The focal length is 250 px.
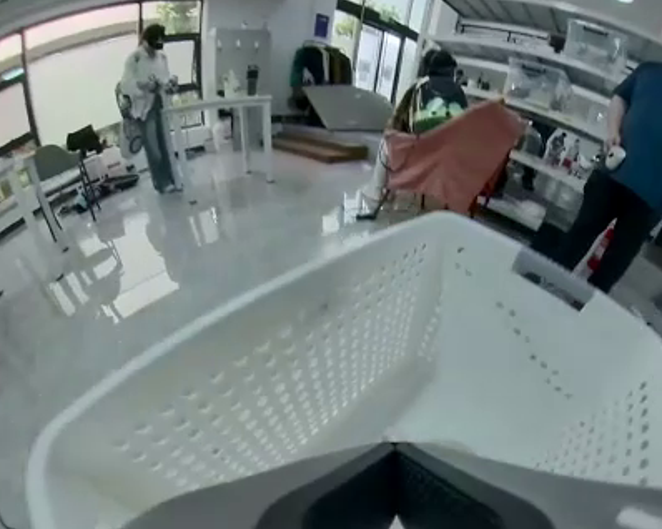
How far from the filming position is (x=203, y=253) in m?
1.450

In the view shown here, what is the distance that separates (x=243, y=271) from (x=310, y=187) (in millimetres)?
1290

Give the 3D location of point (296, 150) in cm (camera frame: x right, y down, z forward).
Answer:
(-50.1, -157.2, 352.3)

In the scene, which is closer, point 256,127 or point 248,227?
point 248,227

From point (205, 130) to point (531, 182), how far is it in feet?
15.159

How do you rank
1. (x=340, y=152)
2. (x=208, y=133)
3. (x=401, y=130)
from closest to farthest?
(x=401, y=130), (x=340, y=152), (x=208, y=133)

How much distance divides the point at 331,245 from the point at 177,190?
1864 millimetres

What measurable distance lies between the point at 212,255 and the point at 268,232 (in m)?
0.370

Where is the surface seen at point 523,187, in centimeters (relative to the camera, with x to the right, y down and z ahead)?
(196.3, -93.0, 219.6)

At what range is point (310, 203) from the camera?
200.4 cm

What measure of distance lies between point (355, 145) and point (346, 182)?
1122mm

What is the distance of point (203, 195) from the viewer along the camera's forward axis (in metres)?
2.231

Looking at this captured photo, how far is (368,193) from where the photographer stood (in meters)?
2.128

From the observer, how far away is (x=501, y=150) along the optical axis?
109.7 centimetres

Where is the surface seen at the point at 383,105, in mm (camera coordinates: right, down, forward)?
(824, -2965, 4375)

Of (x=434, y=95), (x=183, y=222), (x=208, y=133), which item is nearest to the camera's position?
(x=434, y=95)

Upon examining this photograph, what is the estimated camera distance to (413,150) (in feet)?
4.349

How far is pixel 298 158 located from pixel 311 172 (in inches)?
26.79

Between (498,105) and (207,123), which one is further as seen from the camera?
(207,123)

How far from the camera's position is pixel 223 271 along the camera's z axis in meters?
1.295

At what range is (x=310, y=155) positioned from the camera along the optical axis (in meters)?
3.336

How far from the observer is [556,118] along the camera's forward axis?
1.256 m

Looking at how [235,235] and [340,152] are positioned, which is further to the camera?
[340,152]
